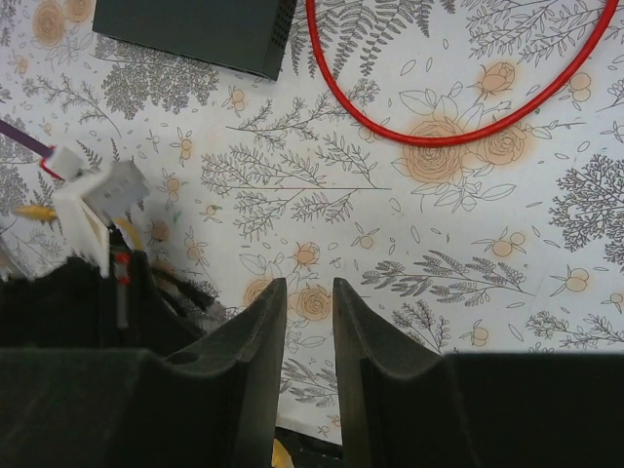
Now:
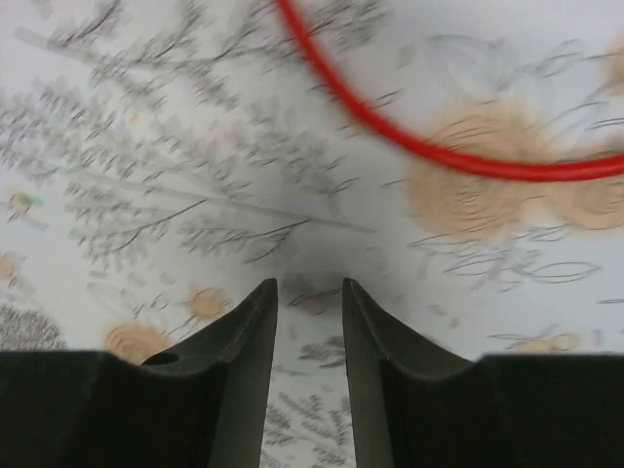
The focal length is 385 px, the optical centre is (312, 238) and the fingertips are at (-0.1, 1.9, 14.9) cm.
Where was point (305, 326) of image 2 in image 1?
[362, 258]
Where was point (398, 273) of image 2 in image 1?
[408, 211]
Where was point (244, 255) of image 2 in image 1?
[325, 217]
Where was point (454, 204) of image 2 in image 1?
[428, 165]
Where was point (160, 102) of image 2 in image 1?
[283, 144]
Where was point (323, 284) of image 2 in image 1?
[368, 227]
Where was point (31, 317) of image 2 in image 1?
[203, 286]
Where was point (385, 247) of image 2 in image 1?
[398, 197]
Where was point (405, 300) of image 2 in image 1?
[416, 228]
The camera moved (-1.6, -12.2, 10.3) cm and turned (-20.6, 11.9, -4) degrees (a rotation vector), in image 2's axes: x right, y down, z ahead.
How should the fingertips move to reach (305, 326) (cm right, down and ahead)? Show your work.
In image 1: (362, 258)
Lens distortion: small
Corrected for the turn = (362, 258) rotated by (20.6, -11.9, 4) degrees = (285, 116)
Shift in y = 116 - 326 = -210 px
Pixels from centre = 116 - 238 = -122 px
Depth = (focal length · move down - pixels from centre · move ahead) / shift = (385 · (-12.2) - (-122) · 10.3) / (-210) = (-4697 - (-1256.6)) / (-210) = -3440.4 / (-210) = 16.4 cm
Right of the camera = (x - centre x) · depth / focal length = (305 - 312) · 16.4 / 385 = -0.3 cm
Down from the camera = (y - centre y) · depth / focal length = (326 - 238) · 16.4 / 385 = 3.7 cm
From the fingertips = (right, down, depth) - fingertips = (-0.3, 3.7, 16.4) - (-0.1, 1.9, 14.9) = (-0.2, 1.8, 1.5) cm
Between the fingers? no
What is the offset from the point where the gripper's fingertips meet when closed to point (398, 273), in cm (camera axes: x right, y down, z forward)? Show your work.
In image 1: (408, 211)
Lens distortion: small
Corrected for the turn = (408, 211) rotated by (20.6, -11.9, 4) degrees = (337, 69)
Shift in y = 69 - 273 = -204 px
Pixels from centre = 69 - 238 = -169 px
Depth = (focal length · move down - pixels from centre · move ahead) / shift = (385 · (-12.2) - (-169) · 10.3) / (-204) = (-4697 - (-1740.7)) / (-204) = -2956.3 / (-204) = 14.5 cm
Right of the camera = (x - centre x) · depth / focal length = (398 - 312) · 14.5 / 385 = 3.2 cm
Down from the camera = (y - centre y) · depth / focal length = (273 - 238) · 14.5 / 385 = 1.3 cm
From the fingertips = (right, down, depth) - fingertips = (3.2, 1.3, 14.5) - (-0.1, 1.9, 14.9) = (3.3, -0.6, -0.4) cm
Between the fingers? maybe
